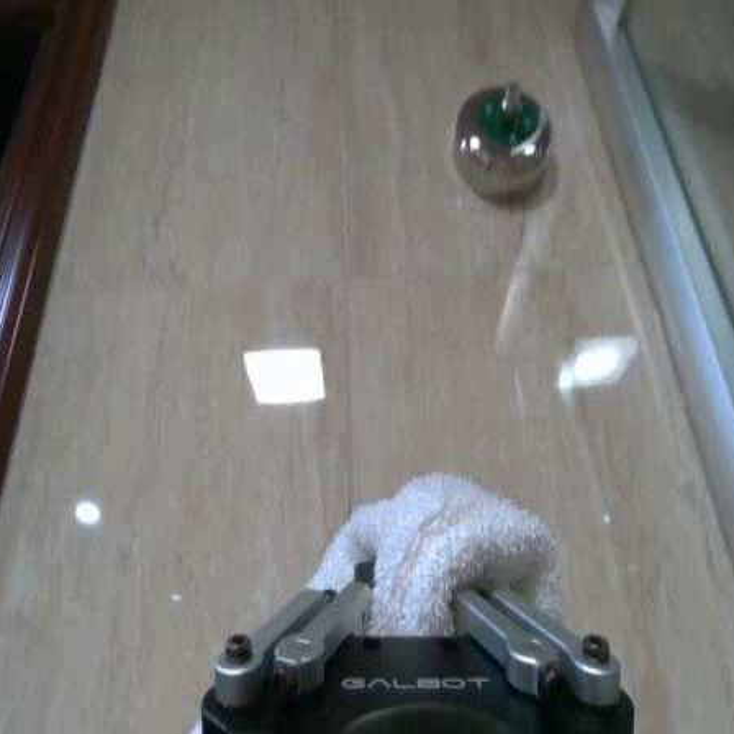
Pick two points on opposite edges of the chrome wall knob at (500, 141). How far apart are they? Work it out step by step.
Physical size ≈ 8.1 cm
Edge pixels: (454, 141), (549, 141)
Size in the image = 549 − 454 = 95 px
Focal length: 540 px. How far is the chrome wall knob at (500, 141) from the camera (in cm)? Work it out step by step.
Depth = focal length × physical size / size in the image = 540 × 8.1 / 95 = 46.0 cm
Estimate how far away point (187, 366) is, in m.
0.393
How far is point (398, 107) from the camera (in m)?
0.504
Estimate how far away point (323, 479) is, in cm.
35.4
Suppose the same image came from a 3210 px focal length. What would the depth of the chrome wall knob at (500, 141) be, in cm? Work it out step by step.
Depth = focal length × physical size / size in the image = 3210 × 8.1 / 95 = 273.7 cm
